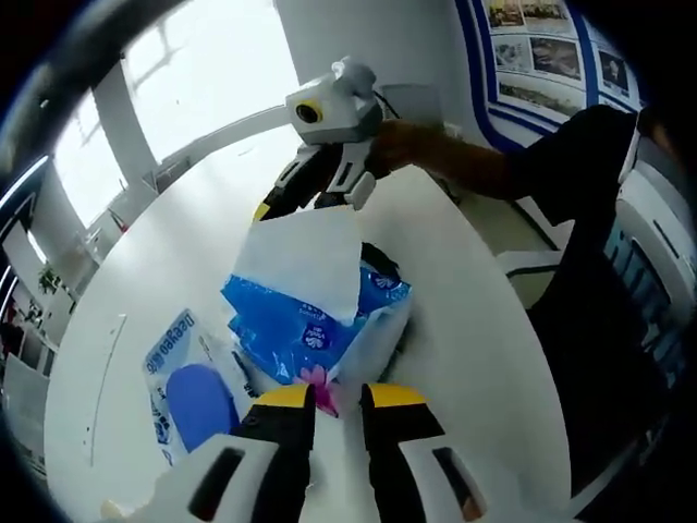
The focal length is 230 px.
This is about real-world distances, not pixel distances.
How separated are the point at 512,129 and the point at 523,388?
1.971m

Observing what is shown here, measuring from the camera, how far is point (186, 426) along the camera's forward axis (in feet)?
0.430

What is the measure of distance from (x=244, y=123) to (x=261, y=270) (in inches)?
89.54

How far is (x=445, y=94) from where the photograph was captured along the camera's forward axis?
1.429m

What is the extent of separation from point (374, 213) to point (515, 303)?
0.692 feet

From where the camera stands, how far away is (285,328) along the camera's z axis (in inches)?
5.44

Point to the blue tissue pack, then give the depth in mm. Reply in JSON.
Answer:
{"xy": [316, 316], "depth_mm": 122}

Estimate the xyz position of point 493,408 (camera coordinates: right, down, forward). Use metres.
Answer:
(0.109, 0.096, 0.121)

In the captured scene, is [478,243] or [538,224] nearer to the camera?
[478,243]

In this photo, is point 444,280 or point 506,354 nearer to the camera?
point 506,354

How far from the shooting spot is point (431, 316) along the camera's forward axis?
18.6cm

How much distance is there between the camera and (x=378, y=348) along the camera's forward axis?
5.27 inches

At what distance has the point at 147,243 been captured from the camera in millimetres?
462

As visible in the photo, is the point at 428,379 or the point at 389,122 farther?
the point at 389,122

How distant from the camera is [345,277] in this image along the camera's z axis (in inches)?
4.64

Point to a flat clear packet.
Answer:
[172,347]

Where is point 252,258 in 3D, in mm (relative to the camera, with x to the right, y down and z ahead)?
(-66, -12, 155)

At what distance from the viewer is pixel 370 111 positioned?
0.548 feet

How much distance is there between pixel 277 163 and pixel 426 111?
1532 millimetres
